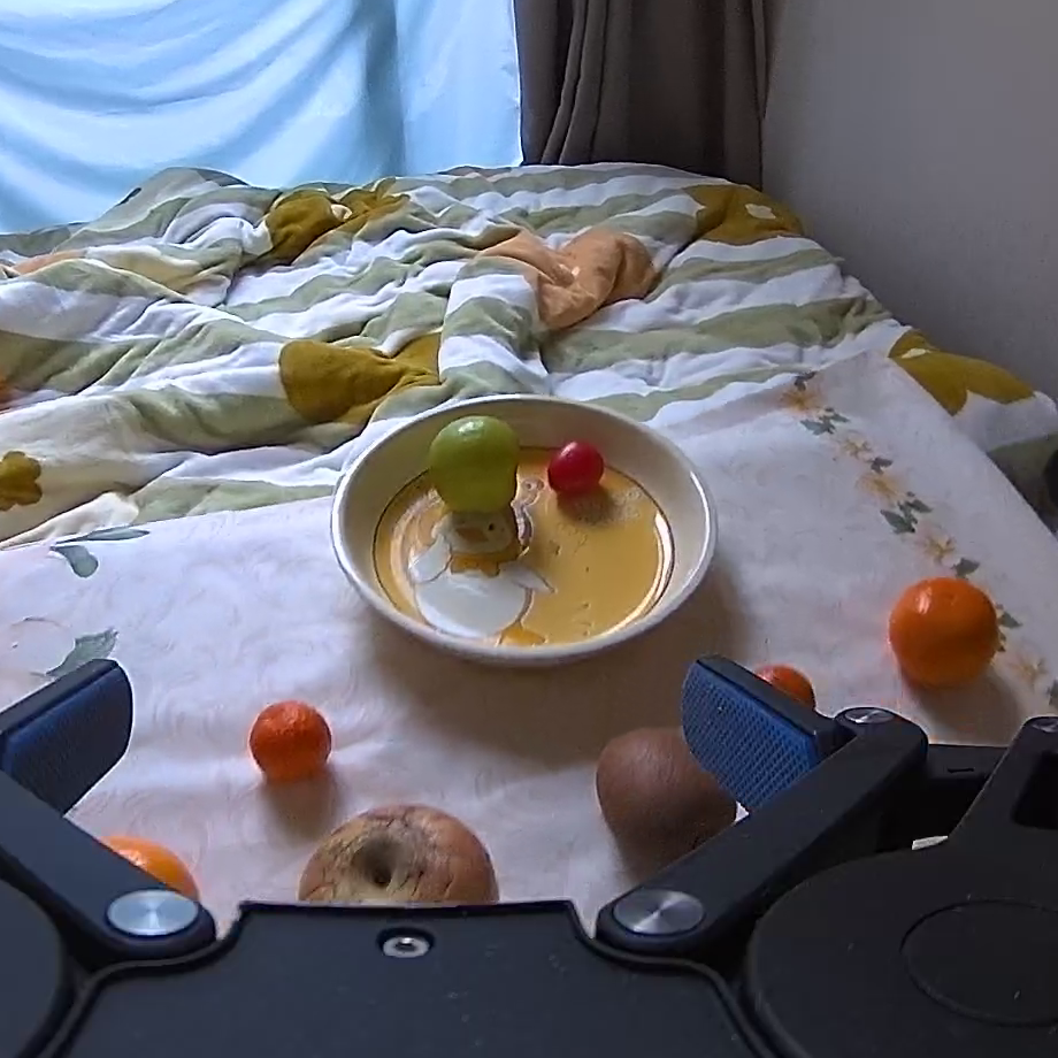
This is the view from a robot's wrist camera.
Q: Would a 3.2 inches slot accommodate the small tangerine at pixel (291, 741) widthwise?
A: yes
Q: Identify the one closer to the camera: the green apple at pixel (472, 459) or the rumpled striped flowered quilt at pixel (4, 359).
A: the green apple
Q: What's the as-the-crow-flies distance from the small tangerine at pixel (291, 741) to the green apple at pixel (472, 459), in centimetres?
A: roughly 18 centimetres
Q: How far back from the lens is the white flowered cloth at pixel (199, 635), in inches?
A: roughly 17 inches
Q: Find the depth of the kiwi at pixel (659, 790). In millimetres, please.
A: roughly 301 millimetres
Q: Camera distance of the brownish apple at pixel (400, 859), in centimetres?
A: roughly 27 centimetres
